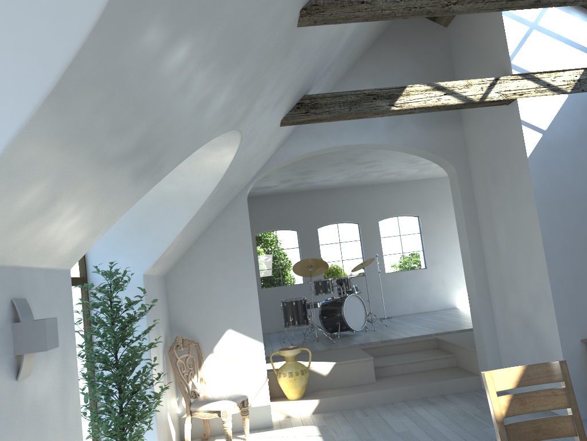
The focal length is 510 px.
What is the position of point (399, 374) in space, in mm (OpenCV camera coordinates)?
(1432, 2065, 6846)

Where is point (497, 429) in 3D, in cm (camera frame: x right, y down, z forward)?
(105, 108, 262)

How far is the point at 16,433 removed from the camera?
1979mm

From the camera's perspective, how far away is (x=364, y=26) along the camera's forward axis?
494cm

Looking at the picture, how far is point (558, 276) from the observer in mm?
4836

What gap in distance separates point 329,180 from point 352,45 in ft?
17.0

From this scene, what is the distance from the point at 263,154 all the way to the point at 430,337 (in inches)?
160

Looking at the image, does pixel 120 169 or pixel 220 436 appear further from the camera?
pixel 220 436

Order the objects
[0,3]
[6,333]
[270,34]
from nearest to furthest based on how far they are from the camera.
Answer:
[0,3] < [6,333] < [270,34]

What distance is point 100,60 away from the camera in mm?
1556

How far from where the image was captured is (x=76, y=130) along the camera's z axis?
174cm

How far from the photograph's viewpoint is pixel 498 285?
584 cm

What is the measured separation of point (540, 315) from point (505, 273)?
27.4 inches

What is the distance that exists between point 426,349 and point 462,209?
2.46 metres

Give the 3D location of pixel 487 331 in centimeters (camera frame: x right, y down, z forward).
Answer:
(229, 131, 601)

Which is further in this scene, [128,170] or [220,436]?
[220,436]

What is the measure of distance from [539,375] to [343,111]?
2.97 metres

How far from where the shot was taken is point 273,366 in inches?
245

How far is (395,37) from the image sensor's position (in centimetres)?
636

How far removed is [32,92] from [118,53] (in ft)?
0.97

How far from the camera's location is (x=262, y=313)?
35.8 ft

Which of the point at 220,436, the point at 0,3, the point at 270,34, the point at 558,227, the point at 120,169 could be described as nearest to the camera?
the point at 0,3

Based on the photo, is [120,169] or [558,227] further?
[558,227]
